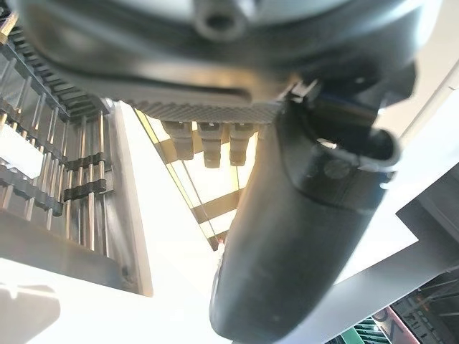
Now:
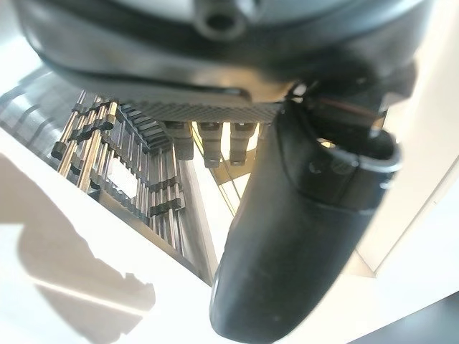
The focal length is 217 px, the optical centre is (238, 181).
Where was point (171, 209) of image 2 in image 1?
[92, 193]
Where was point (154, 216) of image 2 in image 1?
[69, 201]
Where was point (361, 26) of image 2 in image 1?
on the gripper
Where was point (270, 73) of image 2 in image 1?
on the gripper
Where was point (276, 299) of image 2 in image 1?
on the gripper
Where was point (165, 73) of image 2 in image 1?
on the gripper
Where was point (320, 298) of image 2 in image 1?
on the gripper
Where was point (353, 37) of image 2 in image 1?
on the gripper
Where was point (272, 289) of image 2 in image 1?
on the gripper
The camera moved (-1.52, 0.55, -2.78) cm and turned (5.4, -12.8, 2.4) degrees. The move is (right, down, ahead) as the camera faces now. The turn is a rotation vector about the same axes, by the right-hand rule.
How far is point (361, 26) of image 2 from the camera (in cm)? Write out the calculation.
Same point in image 1: it moves with the camera, so can't triangulate
Depth ≈ 4.3 cm
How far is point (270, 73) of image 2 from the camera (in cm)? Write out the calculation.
Same point in image 1: it moves with the camera, so can't triangulate
Depth ≈ 5.0 cm
